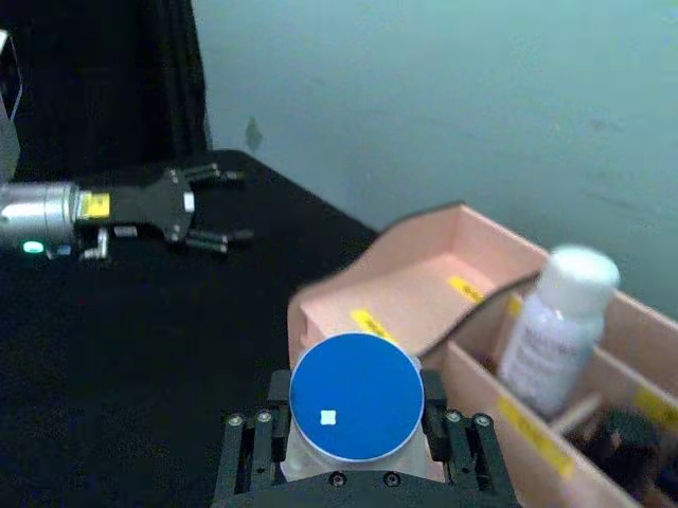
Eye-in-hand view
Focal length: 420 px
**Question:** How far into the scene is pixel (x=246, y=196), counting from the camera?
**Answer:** 707 millimeters

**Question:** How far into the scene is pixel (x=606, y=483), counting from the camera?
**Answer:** 208 millimeters

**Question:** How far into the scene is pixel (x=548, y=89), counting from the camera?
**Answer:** 369 millimeters

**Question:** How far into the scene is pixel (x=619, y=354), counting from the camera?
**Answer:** 297 millimeters

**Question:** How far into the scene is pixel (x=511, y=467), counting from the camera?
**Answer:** 263 millimeters

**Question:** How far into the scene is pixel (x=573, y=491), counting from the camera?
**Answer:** 225 millimeters

